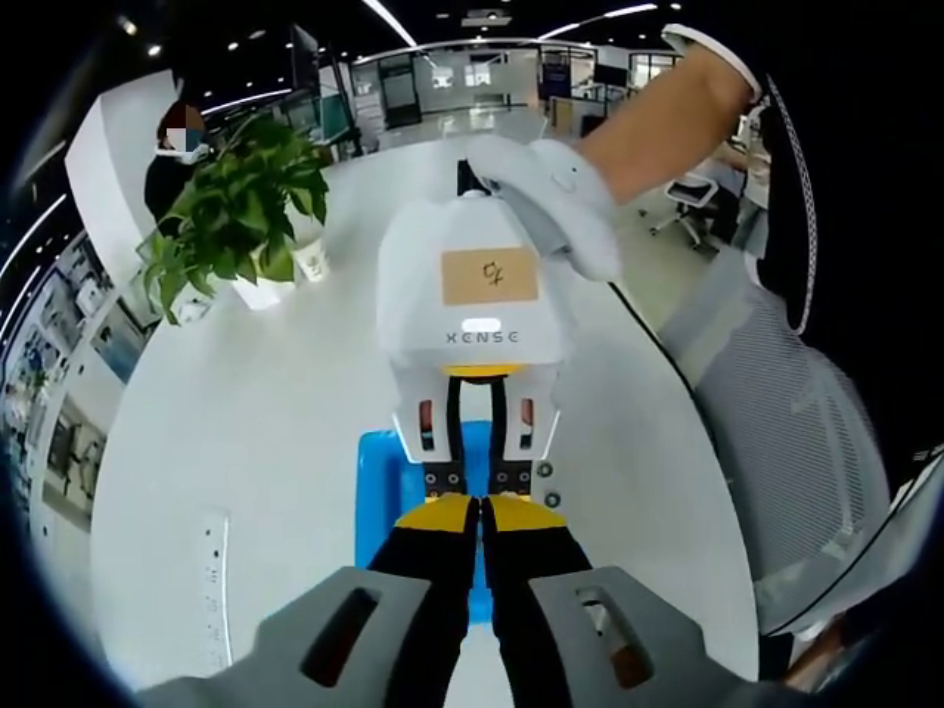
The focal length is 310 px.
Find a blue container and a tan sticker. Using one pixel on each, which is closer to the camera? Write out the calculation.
Blue container: pixel (391, 487), depth ≈ 27.6 cm
Tan sticker: pixel (483, 276), depth ≈ 7.9 cm
Compare the depths: 7.9 < 27.6
Closer to the camera: tan sticker
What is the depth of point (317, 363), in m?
0.393
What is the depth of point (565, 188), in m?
0.074
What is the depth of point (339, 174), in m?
1.086
